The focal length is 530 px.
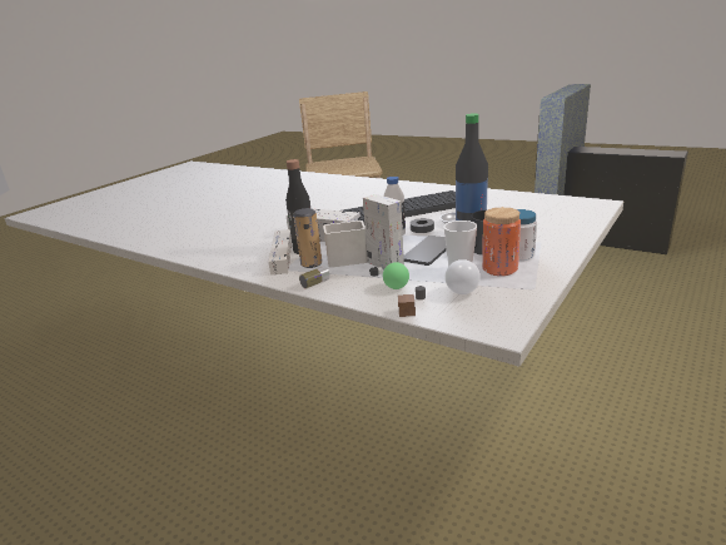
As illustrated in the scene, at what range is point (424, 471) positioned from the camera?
1572mm

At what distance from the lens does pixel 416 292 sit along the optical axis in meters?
1.064

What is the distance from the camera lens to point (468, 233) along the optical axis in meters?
1.097

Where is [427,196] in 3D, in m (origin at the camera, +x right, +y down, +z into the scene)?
(0.200, -0.236, 1.634)

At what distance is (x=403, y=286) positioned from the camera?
1101mm

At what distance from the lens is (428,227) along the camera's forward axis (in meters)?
1.396

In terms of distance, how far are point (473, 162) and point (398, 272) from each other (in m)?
0.349

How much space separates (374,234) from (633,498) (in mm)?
1025

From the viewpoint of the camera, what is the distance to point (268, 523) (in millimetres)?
1446

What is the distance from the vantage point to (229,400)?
1956mm

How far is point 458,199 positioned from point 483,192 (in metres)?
0.061

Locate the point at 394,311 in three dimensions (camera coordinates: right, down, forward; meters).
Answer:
(0.063, 0.076, 1.032)

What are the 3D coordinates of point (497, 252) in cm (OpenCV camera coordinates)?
(28.2, -4.2, 110.6)

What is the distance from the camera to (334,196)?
1.776 m

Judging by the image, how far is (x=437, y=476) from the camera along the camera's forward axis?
5.088 ft

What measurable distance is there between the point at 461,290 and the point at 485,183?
0.342 meters

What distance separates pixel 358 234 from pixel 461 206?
26.8 centimetres

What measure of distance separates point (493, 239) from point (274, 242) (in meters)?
0.545
